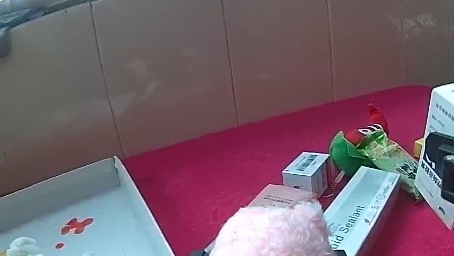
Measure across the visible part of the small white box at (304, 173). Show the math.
Actual size ≈ 4.8 cm
Endpoints: (282, 172), (327, 174)
Apparent size = sqrt((327 - 282)^2 + (174 - 172)^2) = 45 px
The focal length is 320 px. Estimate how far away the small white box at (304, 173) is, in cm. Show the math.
Distance from the camera = focal length * actual size / apparent size = 320 * 4.8 / 45 = 34.1 cm
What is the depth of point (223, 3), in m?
0.455
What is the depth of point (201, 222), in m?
0.315
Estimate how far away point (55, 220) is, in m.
0.329
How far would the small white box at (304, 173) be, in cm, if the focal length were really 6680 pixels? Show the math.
Distance from the camera = focal length * actual size / apparent size = 6680 * 4.8 / 45 = 712.5 cm
